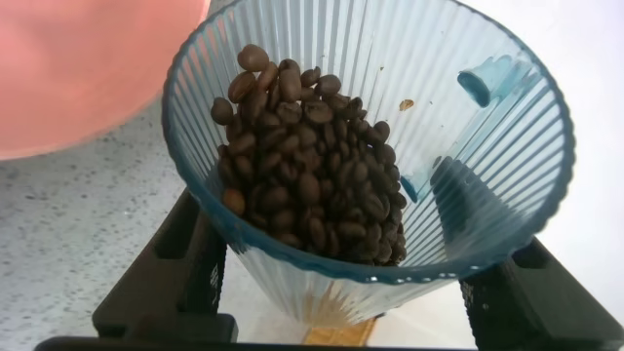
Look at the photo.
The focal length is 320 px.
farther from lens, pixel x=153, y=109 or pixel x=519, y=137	pixel x=153, y=109
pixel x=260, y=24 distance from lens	11.1 cm
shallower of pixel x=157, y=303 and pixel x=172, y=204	pixel x=157, y=303
